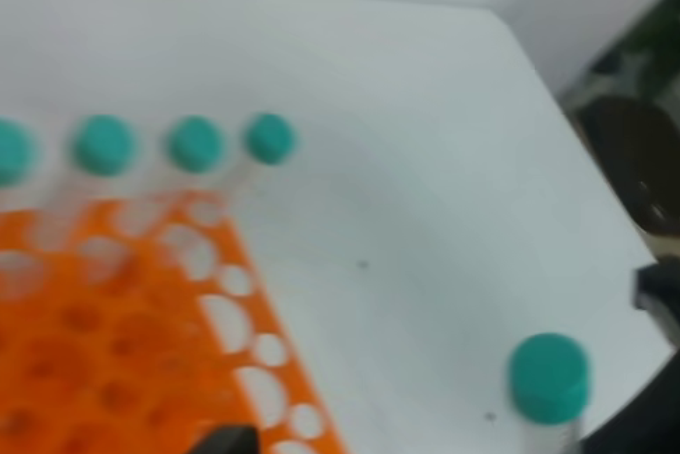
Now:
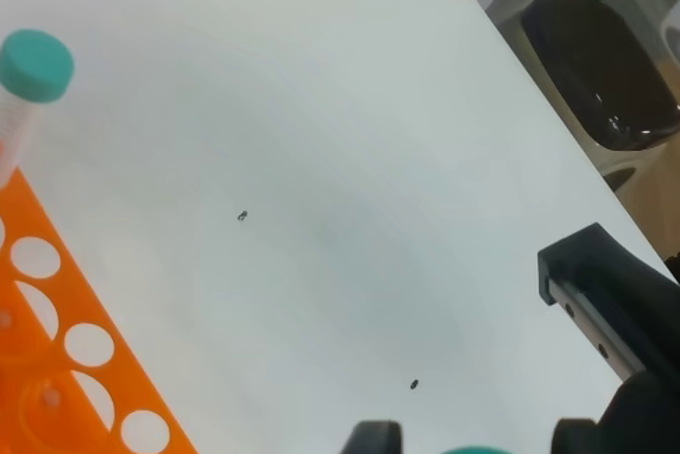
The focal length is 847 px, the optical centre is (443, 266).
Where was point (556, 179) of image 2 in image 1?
[615, 256]
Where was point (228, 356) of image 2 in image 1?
[349, 376]
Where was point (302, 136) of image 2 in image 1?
[408, 202]
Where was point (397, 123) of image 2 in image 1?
[484, 197]
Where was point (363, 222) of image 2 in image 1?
[455, 278]
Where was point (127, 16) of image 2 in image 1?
[279, 96]
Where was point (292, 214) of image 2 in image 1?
[400, 266]
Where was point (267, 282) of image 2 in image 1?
[380, 320]
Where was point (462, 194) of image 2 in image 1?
[536, 262]
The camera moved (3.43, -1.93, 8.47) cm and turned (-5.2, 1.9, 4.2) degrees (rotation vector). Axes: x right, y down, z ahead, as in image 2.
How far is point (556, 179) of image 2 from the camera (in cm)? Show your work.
In image 1: (615, 256)
Lens distortion: small
Corrected for the turn = (615, 256) rotated by (5.2, -1.9, -4.2) degrees = (583, 168)
Parallax in x = 583 − 556 = 27 px
Pixels from centre = 583 − 443 = 140 px
Depth = (focal length × move right − pixels from centre × move ahead) ÷ parallax = (847 × 3.43 − 140 × 8.47) ÷ 27 = (2905.21 − 1185.8) ÷ 27 = 1719.41 ÷ 27 = 63.7 cm
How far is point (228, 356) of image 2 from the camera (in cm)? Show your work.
In image 1: (349, 376)
Lens distortion: small
Corrected for the turn = (349, 376) rotated by (5.2, -1.9, -4.2) degrees = (327, 306)
Parallax in x = 327 − 228 = 99 px
Pixels from centre = 327 − 443 = -116 px
Depth = (focal length × move right − pixels from centre × move ahead) ÷ parallax = (847 × 3.43 − (-116) × 8.47) ÷ 99 = (2905.21 − (-982.52)) ÷ 99 = 3887.73 ÷ 99 = 39.3 cm
